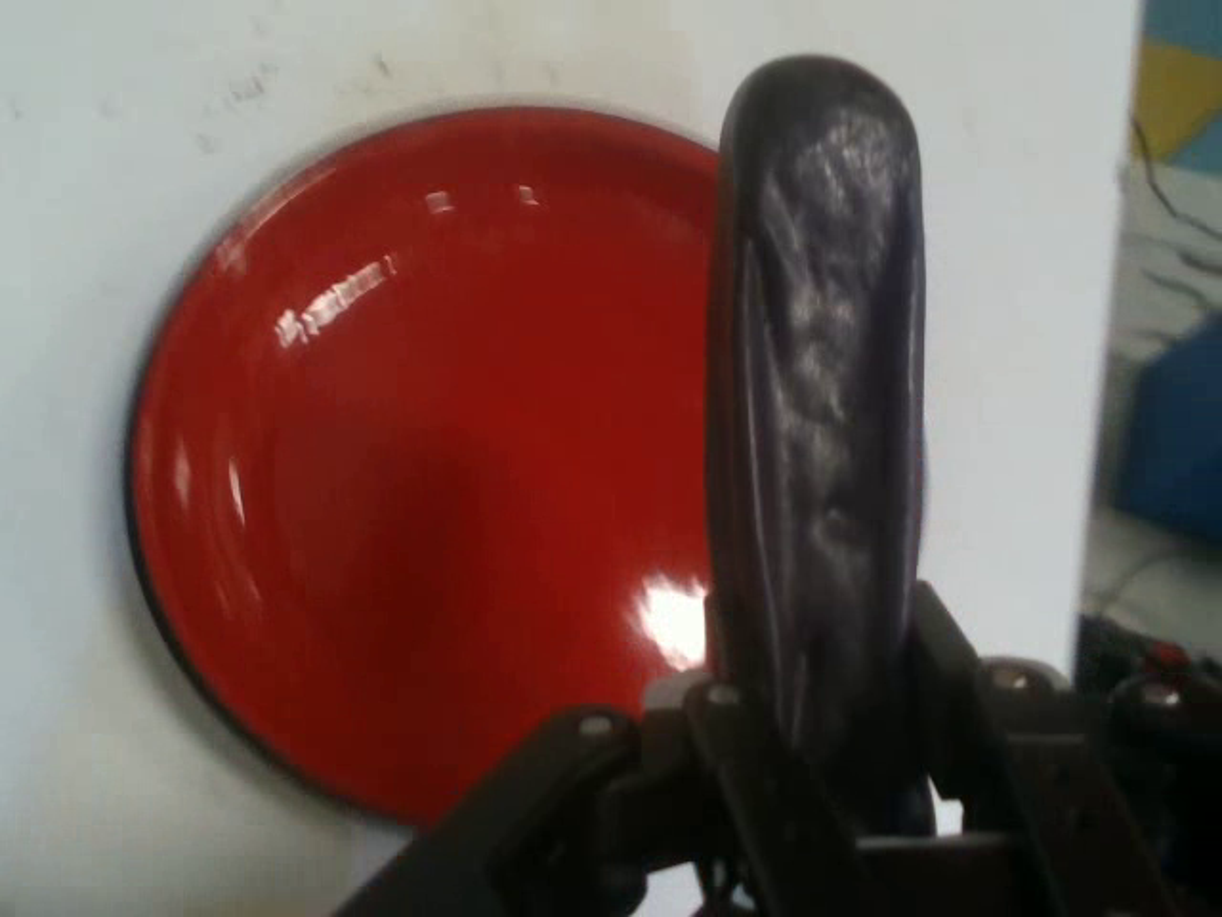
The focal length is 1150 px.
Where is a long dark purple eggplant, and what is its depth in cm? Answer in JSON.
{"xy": [816, 297], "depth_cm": 16.7}
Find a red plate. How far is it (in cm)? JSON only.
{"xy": [417, 507], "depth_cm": 37.5}
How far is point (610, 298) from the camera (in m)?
0.405
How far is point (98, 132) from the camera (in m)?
0.399
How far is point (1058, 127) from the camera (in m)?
0.462
